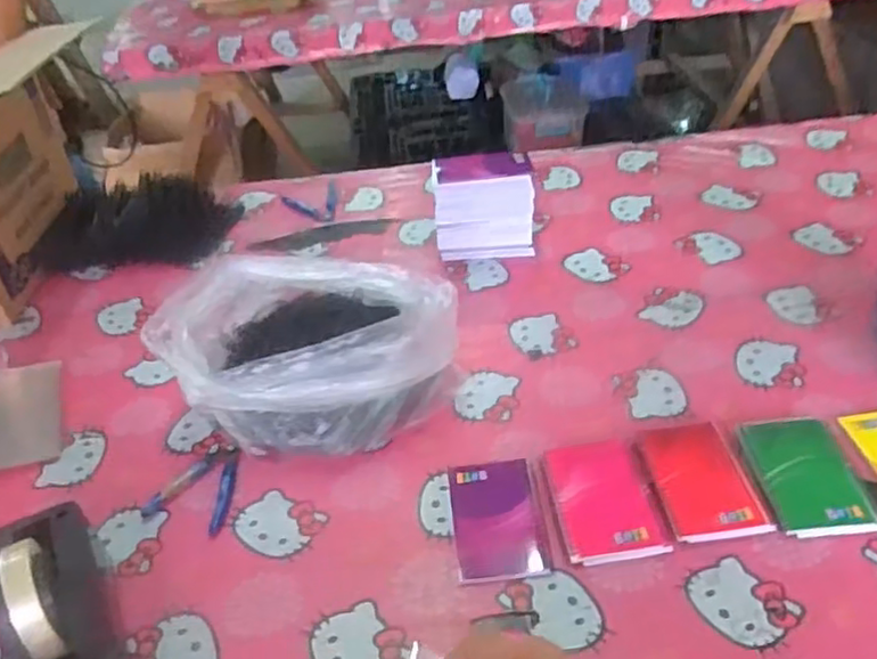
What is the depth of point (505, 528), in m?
0.721
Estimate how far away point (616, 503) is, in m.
0.713
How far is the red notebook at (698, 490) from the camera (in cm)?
72.8
